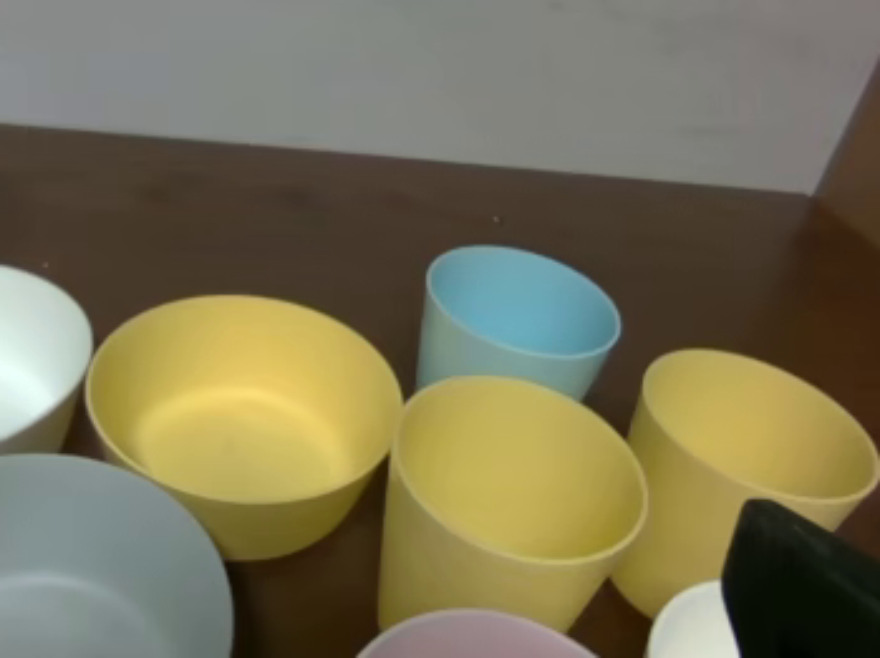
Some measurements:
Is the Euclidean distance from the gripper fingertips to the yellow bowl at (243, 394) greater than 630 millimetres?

No.

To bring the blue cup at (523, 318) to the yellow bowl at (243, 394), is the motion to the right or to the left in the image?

Left.

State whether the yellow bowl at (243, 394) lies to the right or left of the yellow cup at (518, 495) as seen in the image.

Left.

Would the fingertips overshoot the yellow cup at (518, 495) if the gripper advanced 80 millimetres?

No.

